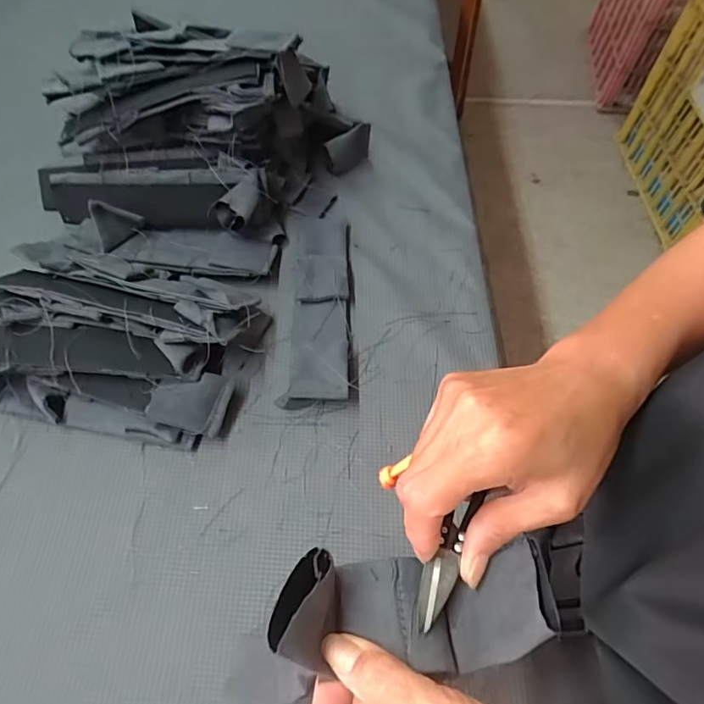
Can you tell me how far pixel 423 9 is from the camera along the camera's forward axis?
0.786m

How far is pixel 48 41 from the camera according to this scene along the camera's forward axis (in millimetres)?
730

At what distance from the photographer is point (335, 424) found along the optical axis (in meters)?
0.383

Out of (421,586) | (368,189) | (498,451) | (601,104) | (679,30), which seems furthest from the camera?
(601,104)

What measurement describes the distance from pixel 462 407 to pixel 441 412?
0.014m

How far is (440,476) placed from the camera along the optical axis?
195 mm

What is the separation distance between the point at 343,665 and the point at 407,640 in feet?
0.093

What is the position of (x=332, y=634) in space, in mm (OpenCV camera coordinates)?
(-8, 119, 207)

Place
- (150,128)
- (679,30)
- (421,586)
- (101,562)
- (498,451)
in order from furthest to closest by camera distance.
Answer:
(679,30) > (150,128) > (101,562) > (421,586) > (498,451)

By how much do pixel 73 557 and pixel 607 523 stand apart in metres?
0.323

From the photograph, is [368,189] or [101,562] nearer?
[101,562]

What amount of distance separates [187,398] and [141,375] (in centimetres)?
4.1

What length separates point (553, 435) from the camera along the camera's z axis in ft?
0.653

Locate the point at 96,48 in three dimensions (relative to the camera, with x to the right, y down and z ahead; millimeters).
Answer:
(-239, -283, 470)

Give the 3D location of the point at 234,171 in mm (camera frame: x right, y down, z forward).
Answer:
(-108, -165, 461)

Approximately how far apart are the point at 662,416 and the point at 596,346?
0.043 metres

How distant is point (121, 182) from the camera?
466 mm

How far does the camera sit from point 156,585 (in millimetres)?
313

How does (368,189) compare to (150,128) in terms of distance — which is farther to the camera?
(368,189)

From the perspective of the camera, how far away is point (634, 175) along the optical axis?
1.773 metres

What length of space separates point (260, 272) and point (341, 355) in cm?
11.5

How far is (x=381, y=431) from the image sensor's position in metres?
0.382

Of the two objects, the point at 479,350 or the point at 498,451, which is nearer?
the point at 498,451
